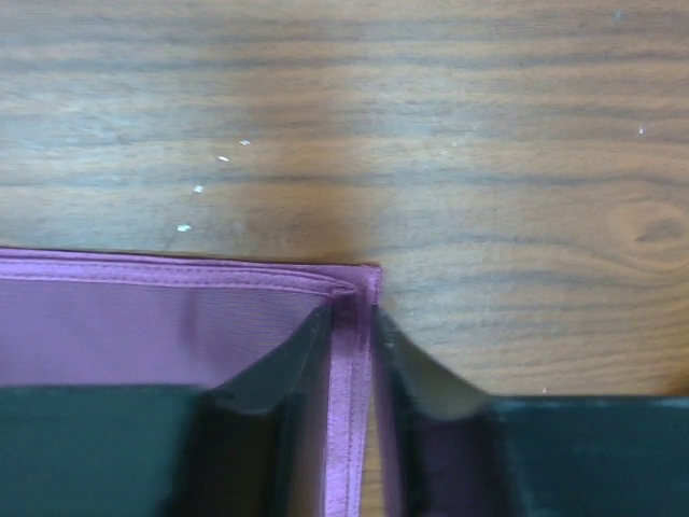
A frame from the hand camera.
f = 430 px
[request] Does point (x=162, y=252) or point (x=439, y=464) sit farther from the camera?
[reply] point (x=162, y=252)
[request] I want to know how far point (x=562, y=392) is from the camera. (in centimeters)
[reply] 18.2 cm
[request] Less than 17 cm from the camera: is that where point (x=262, y=39) is? True or false?
[reply] true
[request] Range to point (x=205, y=86) in centimeters?
[reply] 12.9 cm
[request] Depth estimate for point (x=169, y=217), please. (in centimeters)
[reply] 14.0 cm
[request] Please verify whether the lens is less than 8 cm from point (x=300, y=161). True or false?
[reply] false
